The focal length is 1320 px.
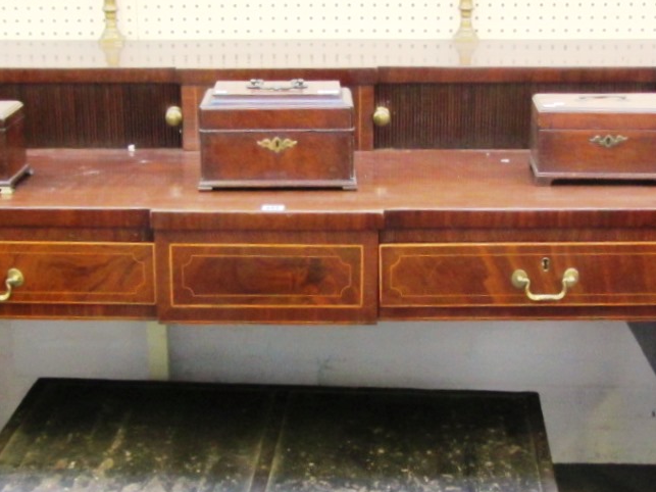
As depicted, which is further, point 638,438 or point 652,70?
point 638,438

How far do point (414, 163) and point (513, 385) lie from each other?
105 cm

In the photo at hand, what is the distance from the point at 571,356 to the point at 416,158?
1010mm

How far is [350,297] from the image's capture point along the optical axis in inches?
93.3

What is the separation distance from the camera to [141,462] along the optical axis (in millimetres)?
2600

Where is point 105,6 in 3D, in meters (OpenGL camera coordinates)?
(-0.54, 0.57, -3.18)

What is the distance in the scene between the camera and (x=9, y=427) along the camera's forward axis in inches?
108

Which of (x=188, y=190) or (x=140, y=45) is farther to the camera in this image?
(x=140, y=45)

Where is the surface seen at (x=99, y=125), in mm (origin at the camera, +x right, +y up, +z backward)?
(-495, 261, -2852)

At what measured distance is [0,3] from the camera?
3.25 meters

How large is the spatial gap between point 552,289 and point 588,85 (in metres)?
0.64

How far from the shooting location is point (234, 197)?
7.97 feet

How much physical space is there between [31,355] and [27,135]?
2.95 feet

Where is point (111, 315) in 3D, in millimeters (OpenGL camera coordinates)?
(-393, -127, -2377)

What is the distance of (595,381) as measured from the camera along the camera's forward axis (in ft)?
11.7

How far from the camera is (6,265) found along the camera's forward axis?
7.77 feet

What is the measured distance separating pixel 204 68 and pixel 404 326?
1.02m

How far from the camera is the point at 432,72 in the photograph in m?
2.81

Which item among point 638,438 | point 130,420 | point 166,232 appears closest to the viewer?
point 166,232

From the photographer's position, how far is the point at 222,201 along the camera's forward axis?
240 cm

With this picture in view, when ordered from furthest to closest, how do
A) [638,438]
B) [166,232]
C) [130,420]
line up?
[638,438], [130,420], [166,232]

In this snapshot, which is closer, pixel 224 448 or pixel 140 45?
pixel 224 448

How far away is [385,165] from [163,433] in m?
0.72
